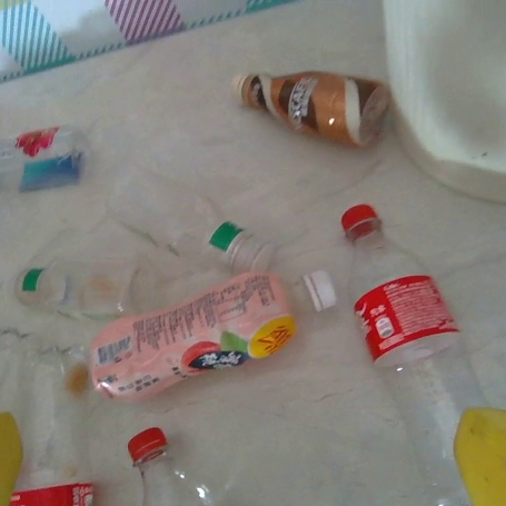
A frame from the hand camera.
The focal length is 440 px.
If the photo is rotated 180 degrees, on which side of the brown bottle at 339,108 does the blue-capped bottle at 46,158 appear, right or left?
right

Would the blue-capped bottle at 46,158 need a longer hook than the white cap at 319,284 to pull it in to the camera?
yes

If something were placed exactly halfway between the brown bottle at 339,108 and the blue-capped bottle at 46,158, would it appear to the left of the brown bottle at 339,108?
yes

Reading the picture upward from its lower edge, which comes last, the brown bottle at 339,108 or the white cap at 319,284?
the brown bottle

